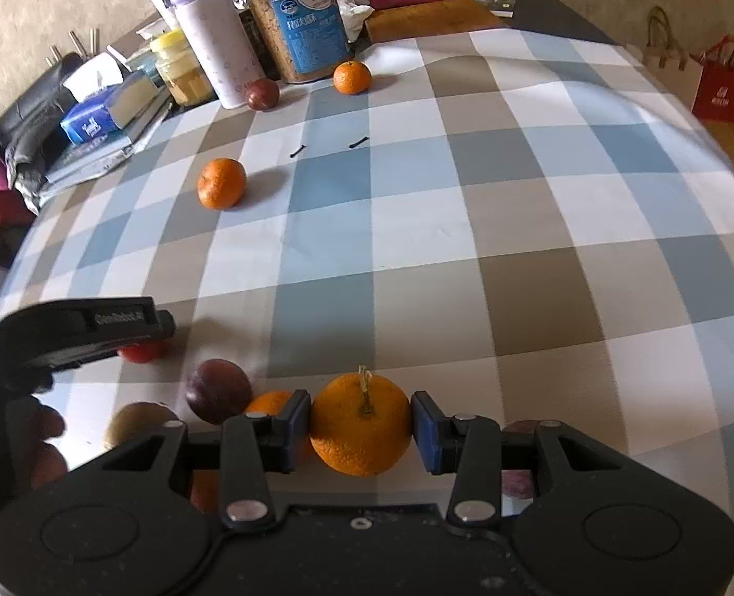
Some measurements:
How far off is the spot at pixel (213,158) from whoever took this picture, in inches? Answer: Roughly 13.9in from the viewpoint.
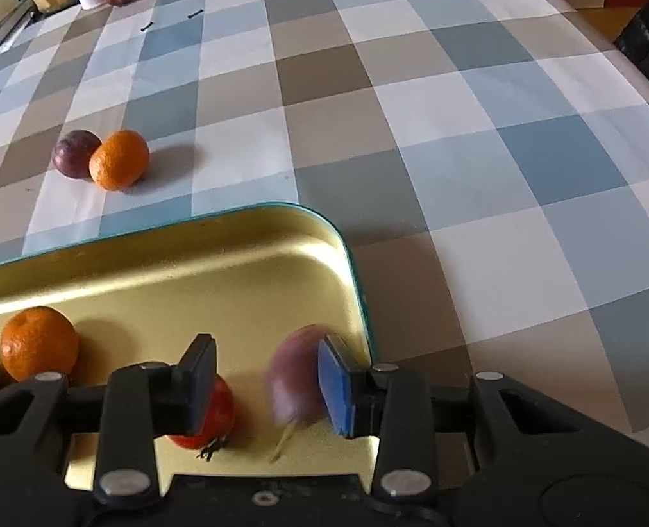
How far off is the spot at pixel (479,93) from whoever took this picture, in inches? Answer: Roughly 11.5in from the viewpoint.
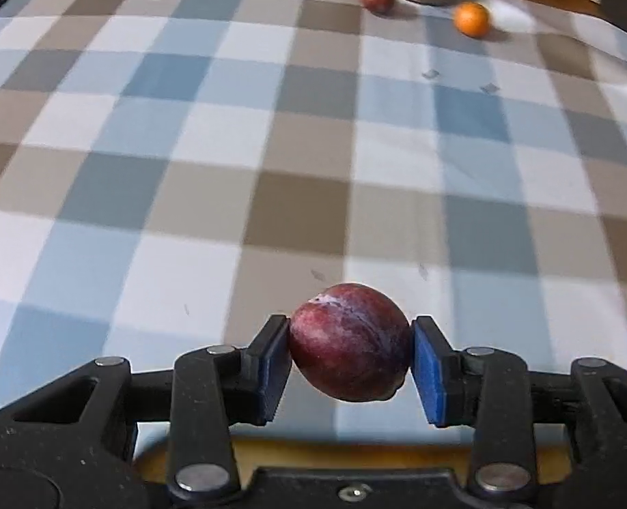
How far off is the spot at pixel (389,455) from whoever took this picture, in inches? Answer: Roughly 8.6in from the viewpoint.
